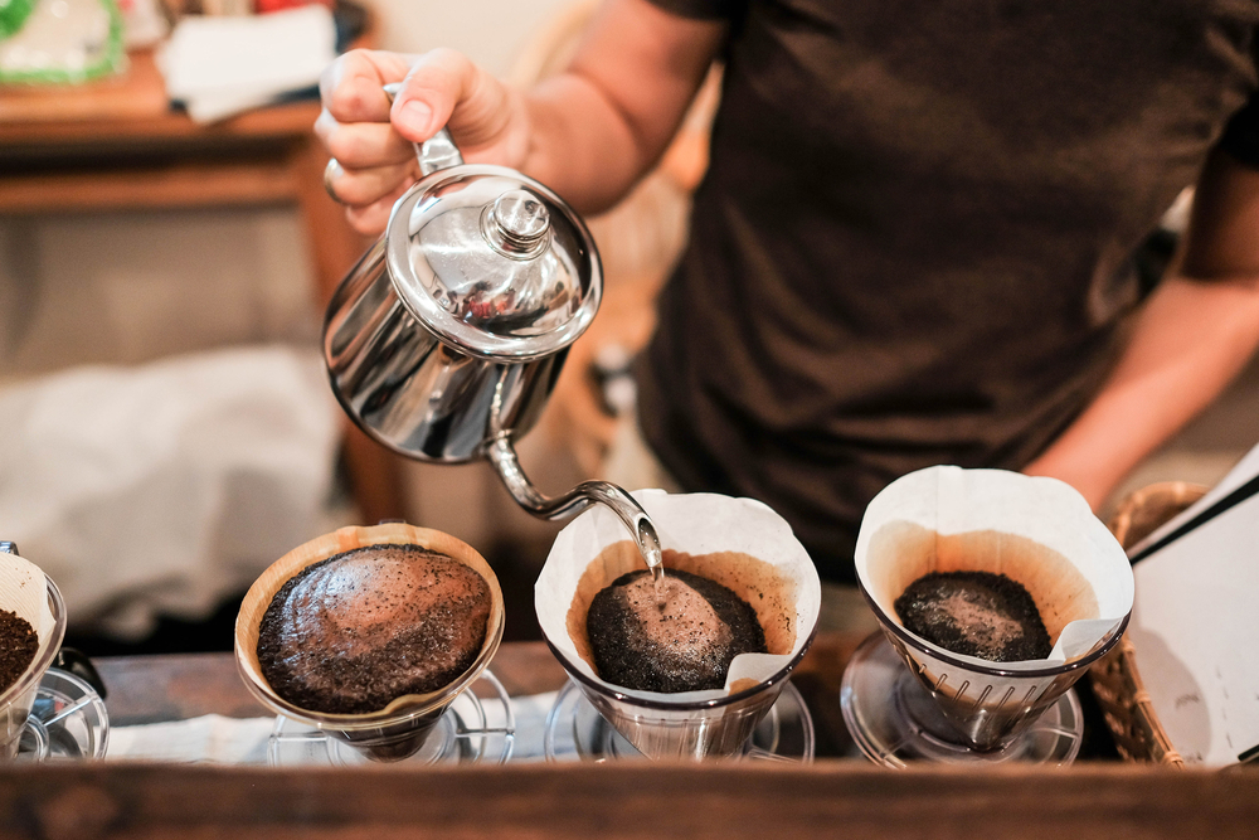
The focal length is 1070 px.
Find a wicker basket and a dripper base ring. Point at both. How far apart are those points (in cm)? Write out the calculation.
Wicker basket: at (1122, 660), depth ≈ 47.5 cm
Dripper base ring: at (609, 743), depth ≈ 47.2 cm
Offset in the image plane ≈ 23.0 cm
Depth offset = 47.5 - 47.2 = 0.3 cm
Straight-line distance = √(offset in the image plane² + depth offset²) = √(23.0² + 0.3²) = 23.0 cm
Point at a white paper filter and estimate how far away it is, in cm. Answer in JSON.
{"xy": [688, 538], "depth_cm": 46.1}
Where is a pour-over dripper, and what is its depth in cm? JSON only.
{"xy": [1014, 550], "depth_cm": 46.8}
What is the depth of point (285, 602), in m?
0.430
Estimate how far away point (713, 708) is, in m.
0.387
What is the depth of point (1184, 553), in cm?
48.5
